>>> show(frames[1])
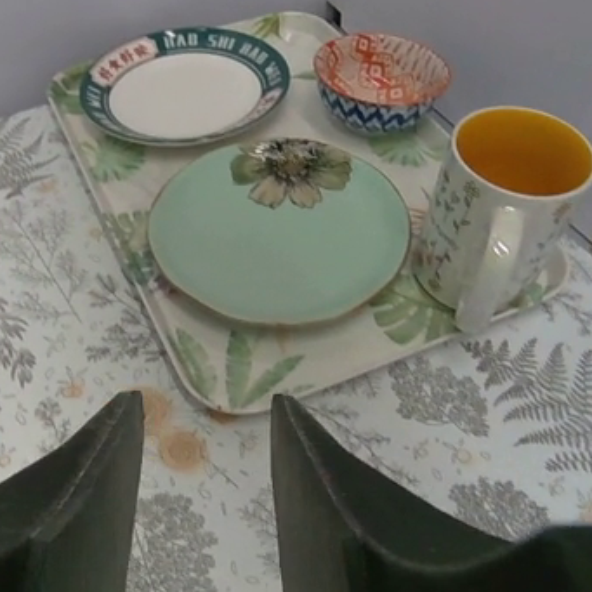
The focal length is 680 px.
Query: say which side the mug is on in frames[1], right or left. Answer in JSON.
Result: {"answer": "right"}
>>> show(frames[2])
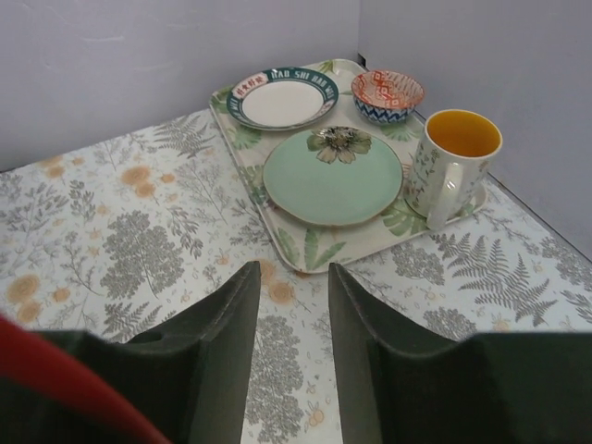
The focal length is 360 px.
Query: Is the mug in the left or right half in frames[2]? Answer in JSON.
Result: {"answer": "right"}
